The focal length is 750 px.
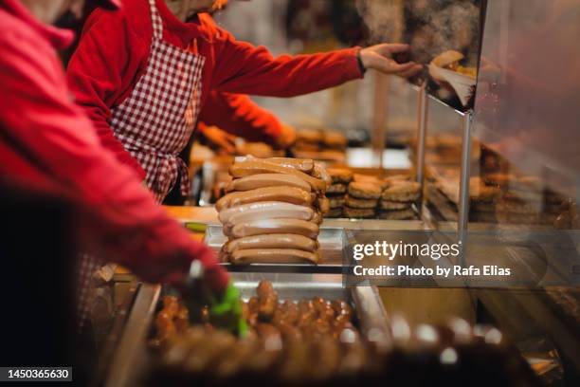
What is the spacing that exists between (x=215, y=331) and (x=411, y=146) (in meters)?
3.98

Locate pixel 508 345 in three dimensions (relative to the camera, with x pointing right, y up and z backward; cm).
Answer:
(56, -39, -192)

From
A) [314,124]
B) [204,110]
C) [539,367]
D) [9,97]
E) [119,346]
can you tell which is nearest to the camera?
[9,97]

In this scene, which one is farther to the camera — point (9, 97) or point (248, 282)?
point (248, 282)

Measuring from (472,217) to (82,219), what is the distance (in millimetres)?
2324

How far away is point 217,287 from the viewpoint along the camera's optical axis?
1909mm

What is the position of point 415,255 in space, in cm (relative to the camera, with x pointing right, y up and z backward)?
(48, -24, -289)

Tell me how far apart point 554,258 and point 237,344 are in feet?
5.27

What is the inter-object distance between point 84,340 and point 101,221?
1.00 m

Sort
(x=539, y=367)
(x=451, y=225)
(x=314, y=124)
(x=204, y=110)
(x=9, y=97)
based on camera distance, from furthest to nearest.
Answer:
(x=314, y=124) > (x=204, y=110) > (x=451, y=225) > (x=539, y=367) > (x=9, y=97)

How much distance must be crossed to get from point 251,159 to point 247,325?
88 cm

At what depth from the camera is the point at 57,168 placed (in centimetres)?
162

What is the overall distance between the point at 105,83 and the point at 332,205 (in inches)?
53.3

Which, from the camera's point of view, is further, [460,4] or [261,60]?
[261,60]

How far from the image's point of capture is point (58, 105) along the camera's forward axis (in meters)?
1.63

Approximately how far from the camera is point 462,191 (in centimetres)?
288

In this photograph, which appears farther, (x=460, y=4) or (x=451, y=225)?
(x=451, y=225)

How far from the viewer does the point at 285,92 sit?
3982 millimetres

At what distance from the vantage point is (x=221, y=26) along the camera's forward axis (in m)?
4.00

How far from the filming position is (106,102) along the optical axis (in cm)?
313

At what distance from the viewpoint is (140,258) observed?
173 cm

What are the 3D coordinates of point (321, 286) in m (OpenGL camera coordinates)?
(0.11, -0.33, -2.67)

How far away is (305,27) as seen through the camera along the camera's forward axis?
6289 mm
